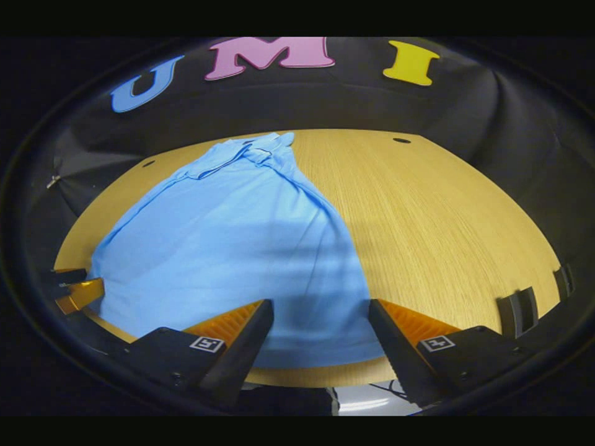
The distance between the lens and the spot at pixel [388, 370] is 8.4 centimetres.
Of the spot at pixel [225, 282] and the spot at pixel [334, 363], the one with the larger depth is the spot at pixel [225, 282].
The depth of the spot at pixel [269, 223] exceeds that of the spot at pixel [375, 352] by 12.0 centimetres.
The spot at pixel [329, 199] lies at roughly 25.4 centimetres from the camera.
The spot at pixel [304, 328] lies at roughly 12.7 centimetres from the camera.
The segment joining the spot at pixel [225, 282] and the spot at pixel [375, 352] has a length of 15.3 centimetres.
Going straight from the spot at pixel [334, 363] to the spot at pixel [269, 223] covers 18.1 centimetres.
The straight-line distance between the spot at pixel [388, 370] and the spot at pixel [304, 328] is 8.4 centimetres.
